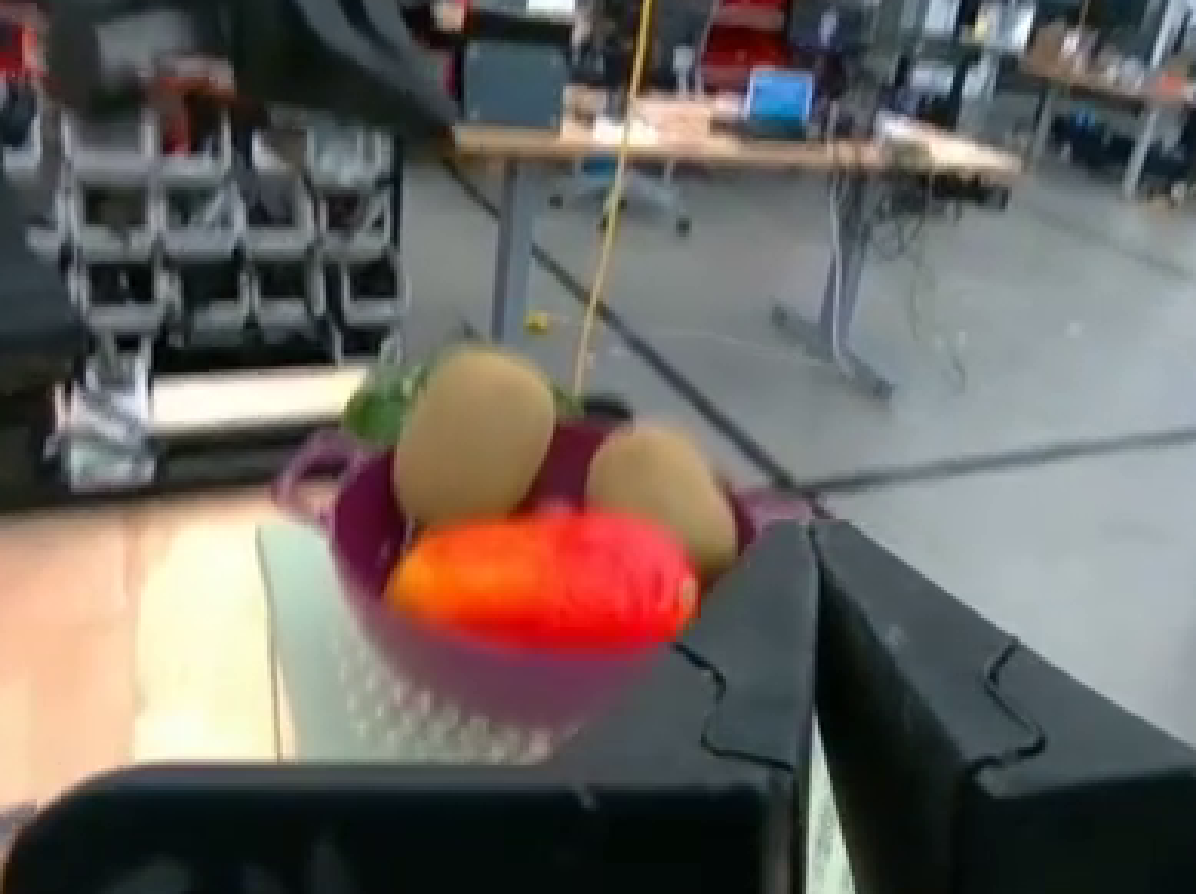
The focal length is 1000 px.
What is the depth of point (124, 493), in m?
0.675
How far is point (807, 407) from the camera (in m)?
3.091
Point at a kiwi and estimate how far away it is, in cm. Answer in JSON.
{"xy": [478, 428], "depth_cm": 35.8}
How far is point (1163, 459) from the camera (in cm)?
312.2
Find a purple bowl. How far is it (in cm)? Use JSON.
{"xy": [533, 689], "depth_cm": 29.6}
